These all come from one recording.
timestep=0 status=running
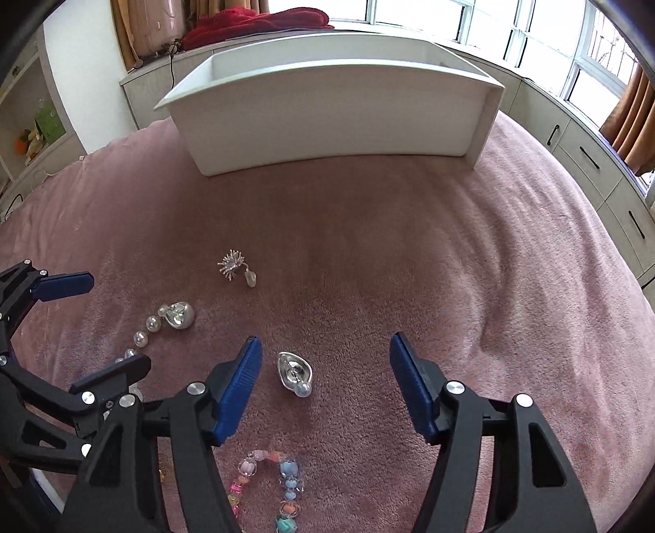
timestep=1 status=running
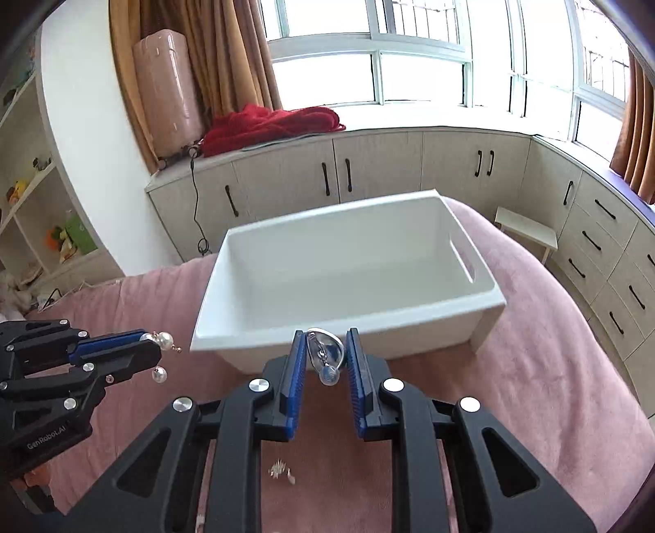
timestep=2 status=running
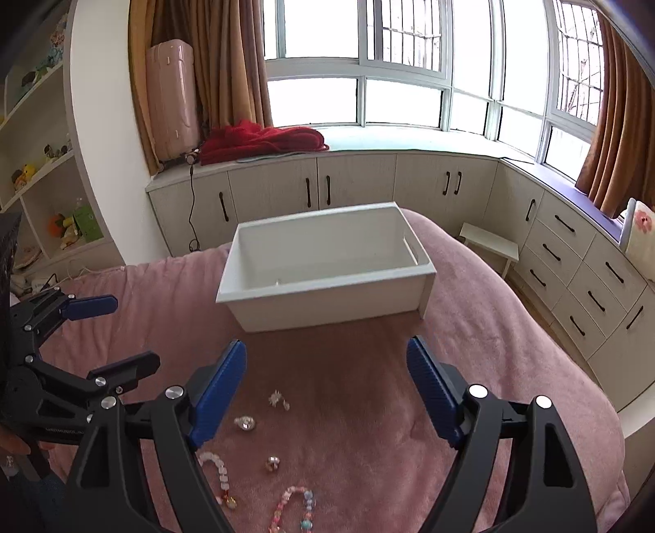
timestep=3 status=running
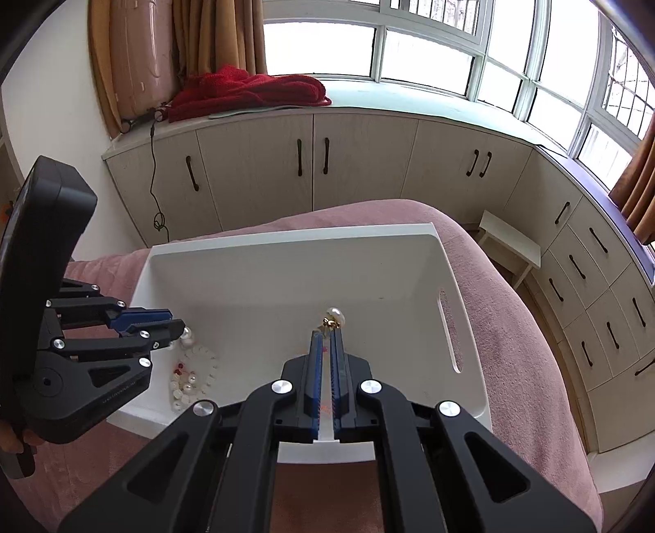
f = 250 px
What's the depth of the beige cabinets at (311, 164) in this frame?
It's roughly 76.6cm from the lens.

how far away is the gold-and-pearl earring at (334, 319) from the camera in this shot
It's roughly 13.2cm from the lens.

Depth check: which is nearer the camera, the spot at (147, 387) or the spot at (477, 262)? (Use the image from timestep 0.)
The spot at (147, 387) is in front.

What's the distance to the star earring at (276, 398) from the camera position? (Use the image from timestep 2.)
28.4cm or so.

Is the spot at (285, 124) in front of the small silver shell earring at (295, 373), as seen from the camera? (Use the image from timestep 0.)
no

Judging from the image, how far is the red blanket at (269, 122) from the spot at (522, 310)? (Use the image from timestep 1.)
About 89.7cm, straight-line.

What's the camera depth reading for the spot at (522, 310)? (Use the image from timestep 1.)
I'd estimate 24.7cm.

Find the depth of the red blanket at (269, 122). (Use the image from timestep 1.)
It's 76.1cm away.

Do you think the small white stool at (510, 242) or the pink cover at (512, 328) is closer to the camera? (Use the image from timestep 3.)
the pink cover

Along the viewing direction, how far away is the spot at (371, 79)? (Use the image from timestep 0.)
14.5cm.

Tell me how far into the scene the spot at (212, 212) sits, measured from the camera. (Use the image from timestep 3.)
81.6cm or so.

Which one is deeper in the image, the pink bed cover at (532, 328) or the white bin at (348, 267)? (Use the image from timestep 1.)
The white bin, I'd say.

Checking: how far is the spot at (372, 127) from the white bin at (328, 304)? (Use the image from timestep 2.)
Around 145.6cm.

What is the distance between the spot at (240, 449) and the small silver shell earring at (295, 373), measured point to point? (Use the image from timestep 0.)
I get 5.9cm.

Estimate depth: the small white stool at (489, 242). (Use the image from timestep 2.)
Approximately 111.0cm.

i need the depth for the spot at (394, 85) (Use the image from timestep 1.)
About 117.5cm from the camera.

